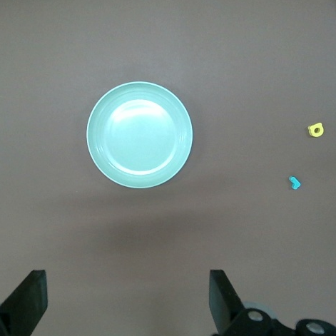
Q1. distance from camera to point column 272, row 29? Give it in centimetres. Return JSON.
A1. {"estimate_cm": 52.7}

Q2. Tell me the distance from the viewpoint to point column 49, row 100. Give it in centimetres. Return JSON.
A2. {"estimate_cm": 51.2}

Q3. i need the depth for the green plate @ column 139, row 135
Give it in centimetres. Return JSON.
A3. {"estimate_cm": 53.1}

